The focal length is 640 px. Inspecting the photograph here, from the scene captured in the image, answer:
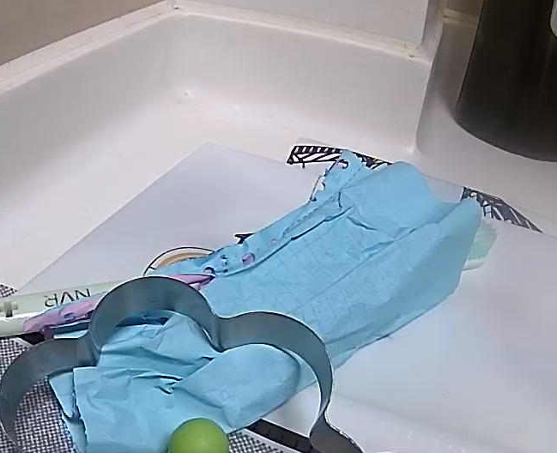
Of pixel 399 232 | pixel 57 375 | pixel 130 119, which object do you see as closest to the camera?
pixel 57 375

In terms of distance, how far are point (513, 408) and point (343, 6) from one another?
0.24 metres

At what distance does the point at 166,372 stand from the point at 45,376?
0.102 feet

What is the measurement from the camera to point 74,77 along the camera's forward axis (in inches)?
10.80

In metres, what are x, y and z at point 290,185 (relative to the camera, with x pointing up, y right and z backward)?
(0.018, 0.006, -0.286)

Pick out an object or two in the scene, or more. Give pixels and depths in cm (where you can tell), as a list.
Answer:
- green-knobbed wire handle (199,446)
- crumpled blue paper (310,284): 17.8 cm

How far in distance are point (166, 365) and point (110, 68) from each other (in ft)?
0.63

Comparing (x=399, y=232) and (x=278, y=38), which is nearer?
(x=399, y=232)

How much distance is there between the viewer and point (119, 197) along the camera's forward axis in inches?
10.48

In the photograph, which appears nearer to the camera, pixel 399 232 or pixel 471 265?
pixel 399 232

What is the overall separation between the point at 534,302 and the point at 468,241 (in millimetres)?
49

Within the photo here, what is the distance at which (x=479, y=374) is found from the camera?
197mm

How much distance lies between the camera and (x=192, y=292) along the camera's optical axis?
0.533 ft

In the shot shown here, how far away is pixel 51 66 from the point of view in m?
0.26

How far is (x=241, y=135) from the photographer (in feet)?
1.12

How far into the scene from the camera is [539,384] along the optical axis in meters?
0.20

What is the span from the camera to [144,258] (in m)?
0.22

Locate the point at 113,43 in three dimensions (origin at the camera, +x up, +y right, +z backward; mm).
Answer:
(92, -78, -299)
